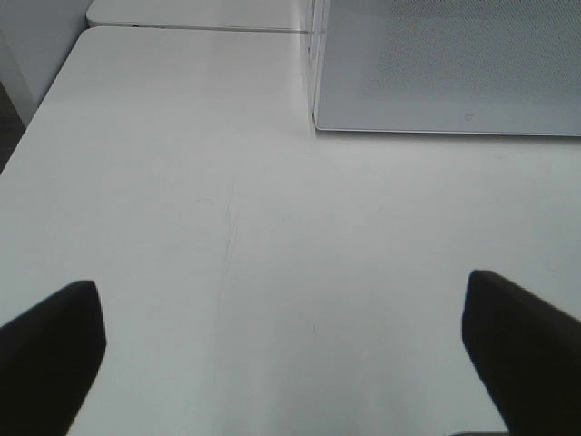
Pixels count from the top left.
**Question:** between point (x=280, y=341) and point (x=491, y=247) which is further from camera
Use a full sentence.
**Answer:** Between point (x=280, y=341) and point (x=491, y=247), the more distant from the lens is point (x=491, y=247).

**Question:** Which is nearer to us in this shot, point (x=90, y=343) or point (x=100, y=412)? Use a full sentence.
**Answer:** In the comparison between point (x=90, y=343) and point (x=100, y=412), the closer to the camera is point (x=90, y=343).

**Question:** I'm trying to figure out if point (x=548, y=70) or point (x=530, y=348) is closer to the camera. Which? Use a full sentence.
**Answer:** Looking at point (x=548, y=70) and point (x=530, y=348), what sits nearer the lens is point (x=530, y=348).

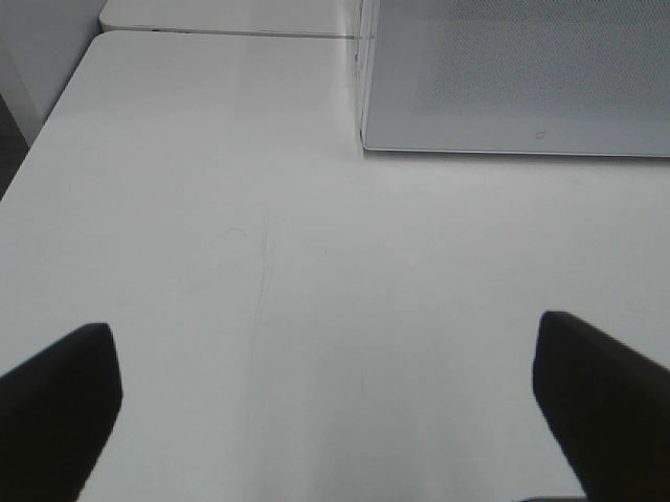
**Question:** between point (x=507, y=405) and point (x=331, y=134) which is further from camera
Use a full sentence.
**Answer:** Between point (x=507, y=405) and point (x=331, y=134), the more distant from the lens is point (x=331, y=134).

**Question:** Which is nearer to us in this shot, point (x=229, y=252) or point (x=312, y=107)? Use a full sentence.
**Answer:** In the comparison between point (x=229, y=252) and point (x=312, y=107), the closer to the camera is point (x=229, y=252).

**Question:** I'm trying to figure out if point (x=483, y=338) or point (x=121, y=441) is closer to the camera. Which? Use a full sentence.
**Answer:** Looking at point (x=483, y=338) and point (x=121, y=441), what sits nearer the lens is point (x=121, y=441).

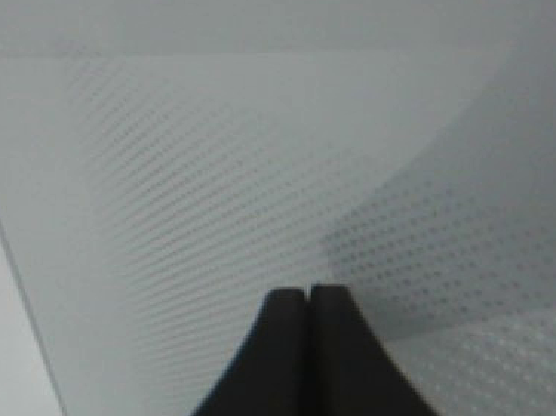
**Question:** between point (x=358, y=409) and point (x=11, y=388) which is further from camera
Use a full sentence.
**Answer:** Between point (x=358, y=409) and point (x=11, y=388), the more distant from the lens is point (x=11, y=388).

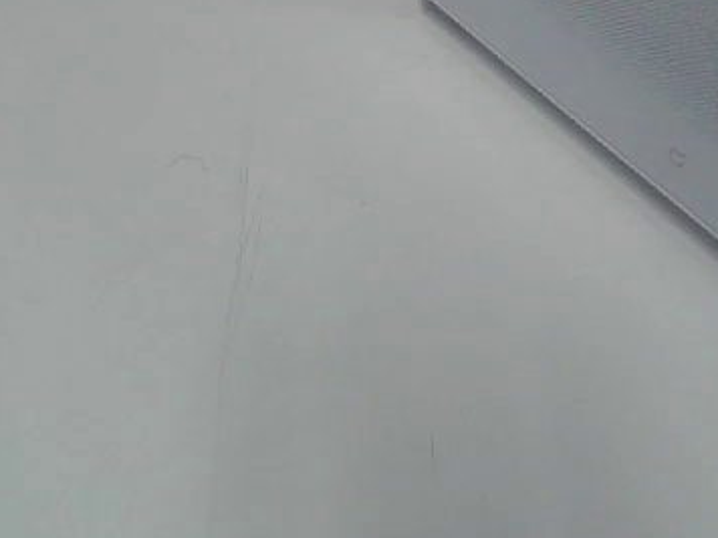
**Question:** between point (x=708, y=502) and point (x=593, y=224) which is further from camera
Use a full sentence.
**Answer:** Between point (x=708, y=502) and point (x=593, y=224), the more distant from the lens is point (x=593, y=224).

